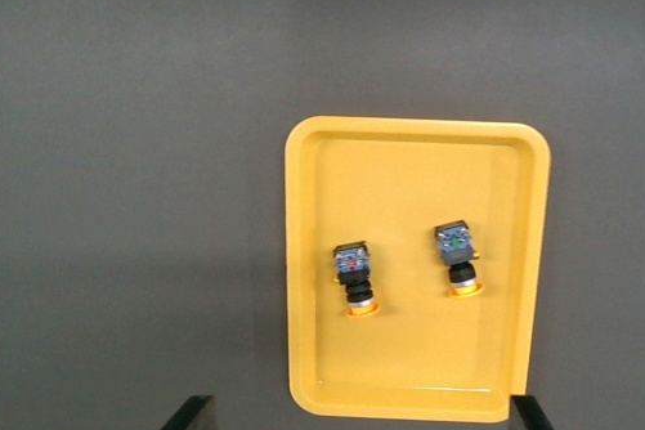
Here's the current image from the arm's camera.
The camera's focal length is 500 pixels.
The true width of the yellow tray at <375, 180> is 265 millimetres.
